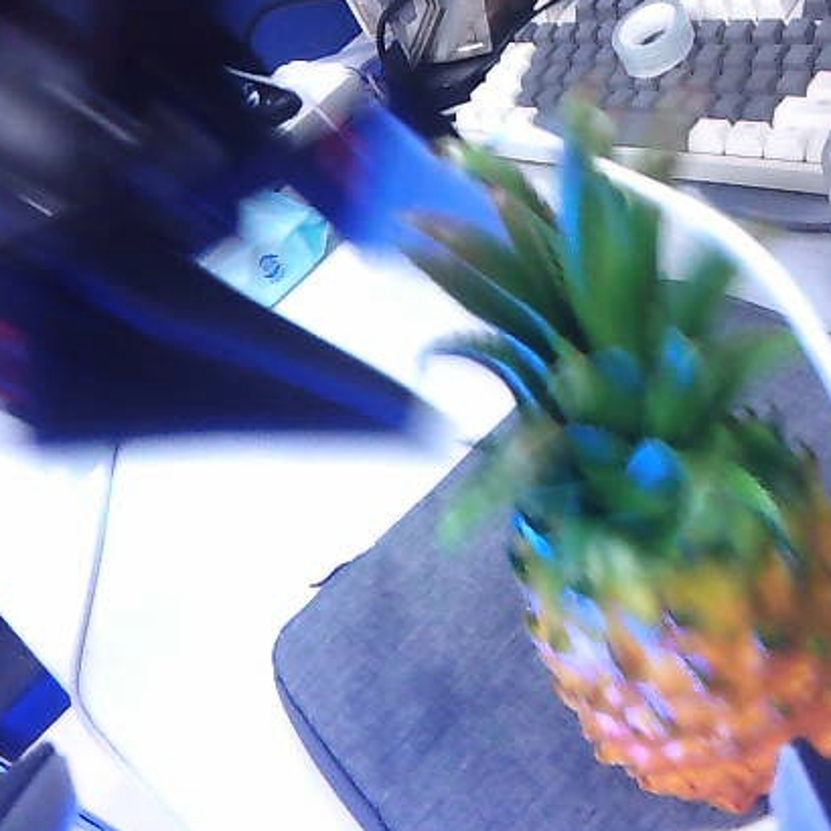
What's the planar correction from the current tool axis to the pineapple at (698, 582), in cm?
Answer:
Right 5.3cm / down 7.6cm
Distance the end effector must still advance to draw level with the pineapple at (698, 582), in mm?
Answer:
About 109mm
